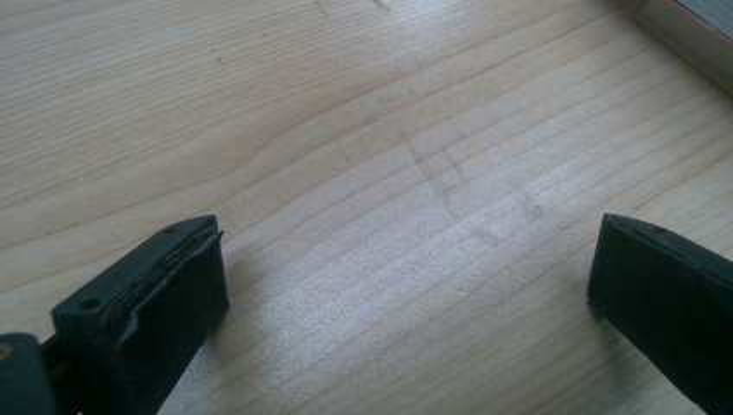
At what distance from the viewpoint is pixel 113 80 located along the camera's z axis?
0.424ft

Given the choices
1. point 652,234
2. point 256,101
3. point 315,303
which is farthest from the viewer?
point 256,101

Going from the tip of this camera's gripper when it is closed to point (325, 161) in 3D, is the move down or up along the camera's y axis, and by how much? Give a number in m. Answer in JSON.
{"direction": "up", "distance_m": 0.022}

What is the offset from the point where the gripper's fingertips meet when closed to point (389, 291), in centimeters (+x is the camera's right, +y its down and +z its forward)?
(-0.4, 1.5, -1.4)

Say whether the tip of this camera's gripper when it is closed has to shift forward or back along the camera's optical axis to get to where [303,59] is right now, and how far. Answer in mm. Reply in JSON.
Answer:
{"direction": "forward", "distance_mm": 18}

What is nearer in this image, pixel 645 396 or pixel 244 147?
pixel 645 396

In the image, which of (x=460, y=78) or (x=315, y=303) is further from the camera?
(x=460, y=78)

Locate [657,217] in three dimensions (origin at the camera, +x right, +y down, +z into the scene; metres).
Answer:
(0.084, 0.003, 0.107)

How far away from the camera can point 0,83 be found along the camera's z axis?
0.424ft

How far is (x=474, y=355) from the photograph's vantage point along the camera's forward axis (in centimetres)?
9.3

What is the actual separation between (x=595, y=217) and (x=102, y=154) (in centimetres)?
15.0

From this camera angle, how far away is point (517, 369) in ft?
0.300

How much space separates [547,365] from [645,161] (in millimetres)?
71

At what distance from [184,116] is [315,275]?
7.0 centimetres

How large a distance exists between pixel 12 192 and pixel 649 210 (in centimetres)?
18.8

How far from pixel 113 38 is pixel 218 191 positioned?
0.262 ft

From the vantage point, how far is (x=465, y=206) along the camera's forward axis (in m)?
0.109

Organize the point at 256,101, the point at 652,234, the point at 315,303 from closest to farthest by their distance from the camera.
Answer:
1. the point at 652,234
2. the point at 315,303
3. the point at 256,101

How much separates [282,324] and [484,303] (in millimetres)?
53

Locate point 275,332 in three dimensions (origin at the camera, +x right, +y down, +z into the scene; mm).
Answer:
(-23, 32, 95)

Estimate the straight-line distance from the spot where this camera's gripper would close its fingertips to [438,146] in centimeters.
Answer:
3.0

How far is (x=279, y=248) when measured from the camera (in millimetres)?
104

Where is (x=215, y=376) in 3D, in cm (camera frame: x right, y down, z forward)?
(-3.7, 4.1, 9.2)

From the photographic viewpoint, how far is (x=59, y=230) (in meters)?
0.107

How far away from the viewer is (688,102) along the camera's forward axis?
12.3 cm

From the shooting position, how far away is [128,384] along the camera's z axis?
0.057 meters
